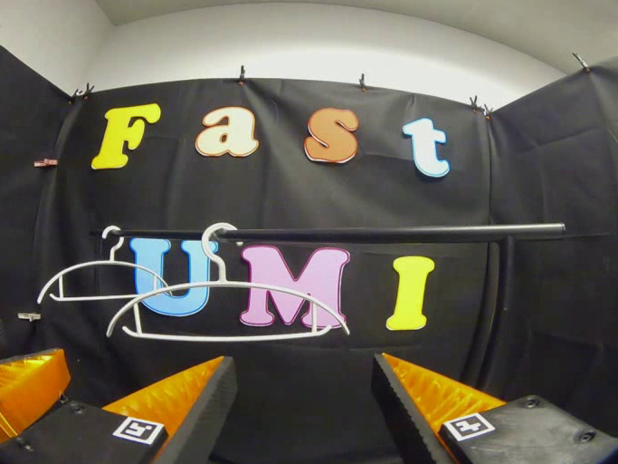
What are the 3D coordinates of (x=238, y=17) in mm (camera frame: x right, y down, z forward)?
(-405, -1428, 1217)

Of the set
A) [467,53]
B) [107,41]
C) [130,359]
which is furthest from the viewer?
[467,53]

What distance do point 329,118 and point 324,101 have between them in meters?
0.092

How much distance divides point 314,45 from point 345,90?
507mm

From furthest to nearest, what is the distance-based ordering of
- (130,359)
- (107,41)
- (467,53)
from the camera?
(467,53) > (107,41) > (130,359)

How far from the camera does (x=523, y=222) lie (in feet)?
2.796

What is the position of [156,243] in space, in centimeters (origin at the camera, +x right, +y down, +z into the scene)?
(-51.5, 4.6, 88.6)

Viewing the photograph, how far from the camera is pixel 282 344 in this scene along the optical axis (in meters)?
0.884

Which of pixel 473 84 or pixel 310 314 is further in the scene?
pixel 473 84

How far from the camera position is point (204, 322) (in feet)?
2.893

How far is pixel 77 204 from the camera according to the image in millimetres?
845

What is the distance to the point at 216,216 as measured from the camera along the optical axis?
3.023ft

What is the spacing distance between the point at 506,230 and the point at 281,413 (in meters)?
1.027

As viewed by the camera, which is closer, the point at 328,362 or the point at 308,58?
the point at 328,362

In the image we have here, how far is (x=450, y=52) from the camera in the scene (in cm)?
132.3

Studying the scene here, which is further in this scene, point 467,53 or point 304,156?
point 467,53

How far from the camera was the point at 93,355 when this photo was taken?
814 mm

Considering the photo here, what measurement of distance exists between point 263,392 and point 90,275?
2.613 ft

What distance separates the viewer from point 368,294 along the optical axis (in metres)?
0.923

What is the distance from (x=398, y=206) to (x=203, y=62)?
3.901 feet

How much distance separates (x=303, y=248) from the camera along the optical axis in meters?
0.928

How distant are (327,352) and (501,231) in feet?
2.701

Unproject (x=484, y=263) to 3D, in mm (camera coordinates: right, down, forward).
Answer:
(688, 141, 980)
